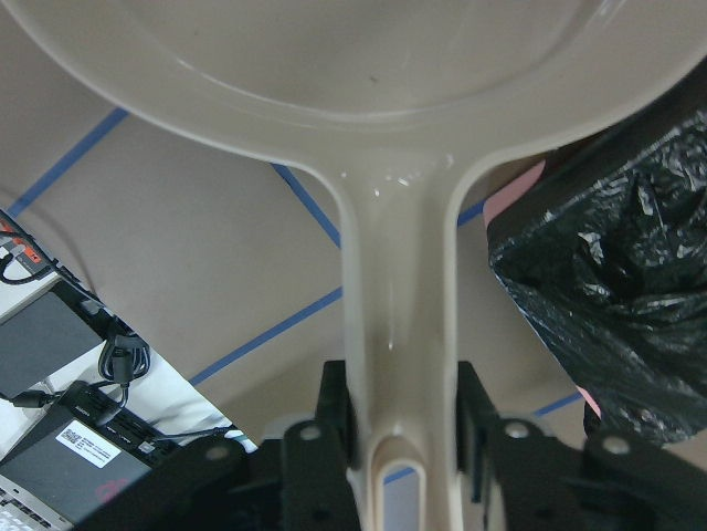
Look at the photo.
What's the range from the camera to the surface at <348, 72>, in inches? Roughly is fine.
Maybe 7 inches.
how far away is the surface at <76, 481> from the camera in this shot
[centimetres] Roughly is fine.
Somewhere near 72 centimetres.
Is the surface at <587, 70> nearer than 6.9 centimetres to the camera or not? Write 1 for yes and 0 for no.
0
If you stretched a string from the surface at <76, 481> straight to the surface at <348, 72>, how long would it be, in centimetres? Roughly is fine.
76 centimetres or so.
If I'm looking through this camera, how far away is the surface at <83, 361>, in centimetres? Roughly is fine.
It's roughly 62 centimetres from the lens.
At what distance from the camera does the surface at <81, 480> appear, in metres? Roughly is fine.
0.71 metres, roughly.
